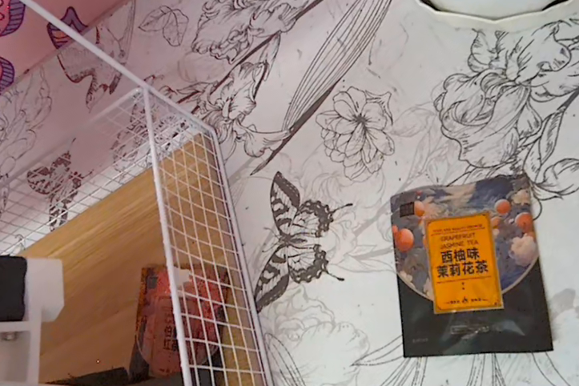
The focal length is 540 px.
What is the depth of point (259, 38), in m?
0.436
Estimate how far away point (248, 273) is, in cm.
37.2
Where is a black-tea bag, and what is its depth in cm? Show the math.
Pixel: (464, 231)
Edges: (397, 275), (538, 261)
Apparent span = sqrt((538 - 397)^2 + (275 - 261)^2) = 142 px
Actual span ≈ 7.6 cm
Depth = focal length * actual span / apparent span = 540 * 7.6 / 142 = 28.9 cm
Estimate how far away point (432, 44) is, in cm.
35.7
